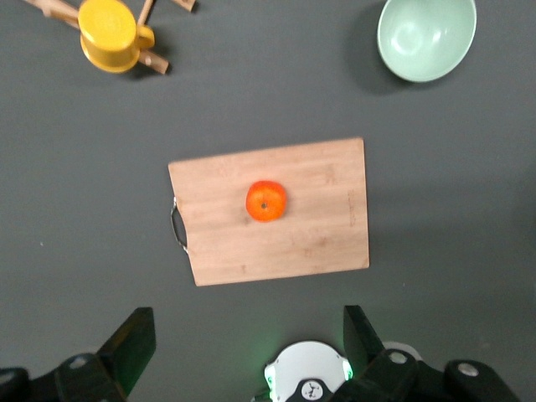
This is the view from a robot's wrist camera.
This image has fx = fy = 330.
In tool terms, how much left/right and up/down until the tool tip points at the orange (m)?
0.004 meters to the right, then 0.037 meters up
how much further does the gripper need to advance to be level with the orange
I need it in m.
0.350 meters
Given the gripper's current pointing direction, how far ahead of the fingertips is the board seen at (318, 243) (m)?
0.425 meters
How far left or right should I steer the arm to line up with the board (m)?
0.097 meters to the right
